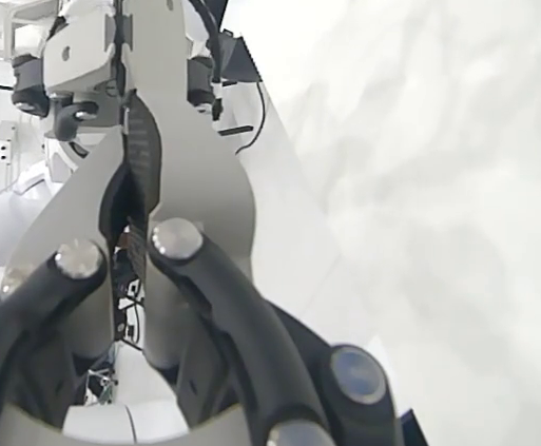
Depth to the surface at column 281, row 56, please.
46.8cm
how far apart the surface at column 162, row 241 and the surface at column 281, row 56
41.7cm
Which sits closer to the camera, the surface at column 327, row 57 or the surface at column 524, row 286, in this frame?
The surface at column 524, row 286
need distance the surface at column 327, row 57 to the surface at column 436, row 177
15.5cm
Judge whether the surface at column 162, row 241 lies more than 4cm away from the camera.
Yes
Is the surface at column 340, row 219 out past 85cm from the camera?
No
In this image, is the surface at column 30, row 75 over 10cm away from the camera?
Yes
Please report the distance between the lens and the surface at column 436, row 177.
28.2cm
